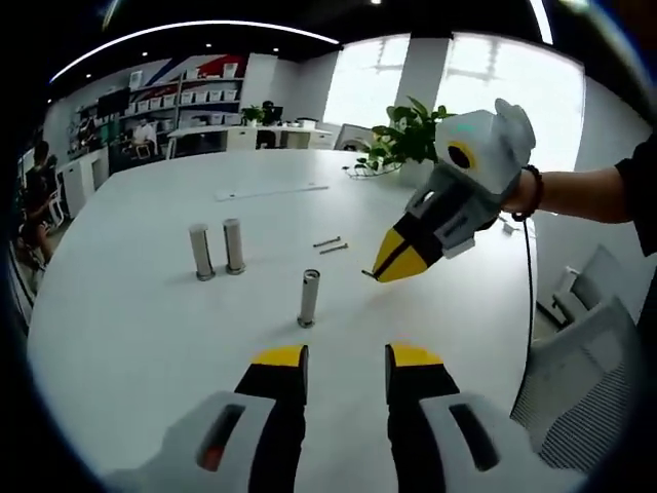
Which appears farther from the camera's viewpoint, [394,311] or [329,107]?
[329,107]

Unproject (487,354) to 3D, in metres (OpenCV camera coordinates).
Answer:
(0.180, 0.129, 0.204)

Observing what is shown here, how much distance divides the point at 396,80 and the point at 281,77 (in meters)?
3.106

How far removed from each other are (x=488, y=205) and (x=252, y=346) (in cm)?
24.5

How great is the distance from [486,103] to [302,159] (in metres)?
2.240

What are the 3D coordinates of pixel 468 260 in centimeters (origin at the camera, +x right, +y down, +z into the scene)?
(26.1, 1.9, 39.7)

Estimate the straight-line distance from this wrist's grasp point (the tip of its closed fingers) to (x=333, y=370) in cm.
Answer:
7.4

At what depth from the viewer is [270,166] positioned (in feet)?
2.215

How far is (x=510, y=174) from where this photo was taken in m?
0.126

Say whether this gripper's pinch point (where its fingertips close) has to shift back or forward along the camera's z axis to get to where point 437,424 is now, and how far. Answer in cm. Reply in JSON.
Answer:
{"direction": "back", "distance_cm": 6.9}

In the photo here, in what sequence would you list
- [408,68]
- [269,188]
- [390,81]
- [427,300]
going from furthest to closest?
[390,81] → [408,68] → [269,188] → [427,300]

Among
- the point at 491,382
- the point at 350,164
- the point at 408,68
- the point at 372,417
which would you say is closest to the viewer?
the point at 372,417

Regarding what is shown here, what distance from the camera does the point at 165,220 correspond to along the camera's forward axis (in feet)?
0.988

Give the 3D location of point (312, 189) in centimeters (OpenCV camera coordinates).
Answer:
(-7.6, -15.9, 54.4)

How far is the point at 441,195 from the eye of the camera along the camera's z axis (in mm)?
187

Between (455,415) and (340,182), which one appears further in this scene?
(340,182)

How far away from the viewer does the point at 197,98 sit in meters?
2.932

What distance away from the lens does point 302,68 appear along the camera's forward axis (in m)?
3.842

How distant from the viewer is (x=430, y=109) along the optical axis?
207.7cm

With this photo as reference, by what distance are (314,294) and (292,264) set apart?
10.9 cm

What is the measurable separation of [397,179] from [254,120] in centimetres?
280.1

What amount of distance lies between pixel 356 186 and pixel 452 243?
508mm

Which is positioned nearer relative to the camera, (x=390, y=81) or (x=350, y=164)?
(x=350, y=164)

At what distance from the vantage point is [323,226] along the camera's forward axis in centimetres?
38.6

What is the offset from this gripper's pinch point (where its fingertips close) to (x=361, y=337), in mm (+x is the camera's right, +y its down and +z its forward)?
(17, 29, 93)

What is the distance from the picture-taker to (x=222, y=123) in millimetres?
3638

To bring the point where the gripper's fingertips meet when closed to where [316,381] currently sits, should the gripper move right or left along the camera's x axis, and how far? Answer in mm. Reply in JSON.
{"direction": "left", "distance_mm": 25}
